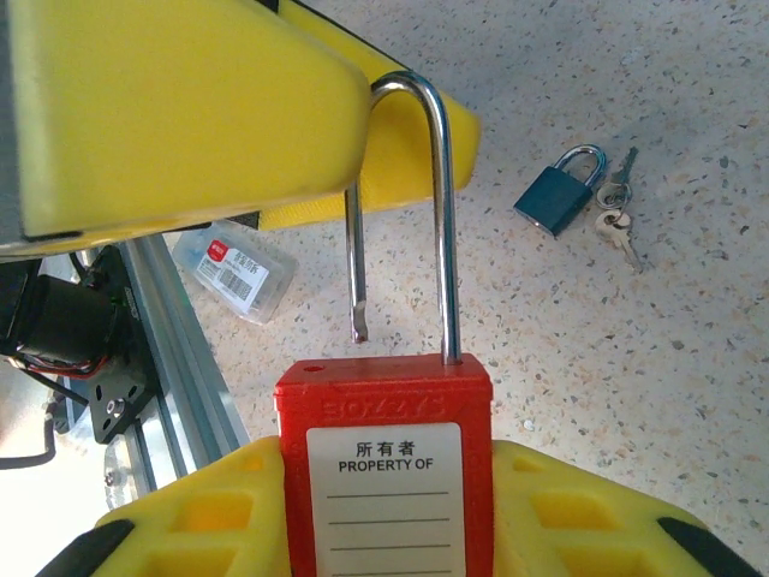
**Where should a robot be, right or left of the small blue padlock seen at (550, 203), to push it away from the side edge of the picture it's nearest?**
Right

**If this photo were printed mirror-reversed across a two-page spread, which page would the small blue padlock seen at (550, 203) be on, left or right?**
Left

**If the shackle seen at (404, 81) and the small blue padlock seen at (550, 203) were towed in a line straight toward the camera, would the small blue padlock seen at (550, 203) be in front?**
No

